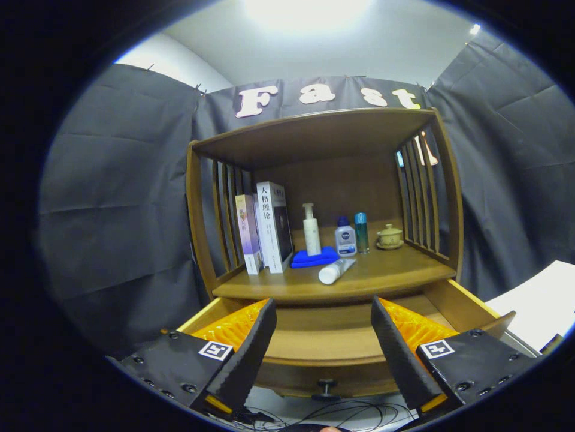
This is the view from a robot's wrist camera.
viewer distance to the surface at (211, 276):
426 mm
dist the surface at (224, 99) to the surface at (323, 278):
1653 mm
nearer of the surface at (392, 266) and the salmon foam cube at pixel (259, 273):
no salmon foam cube visible
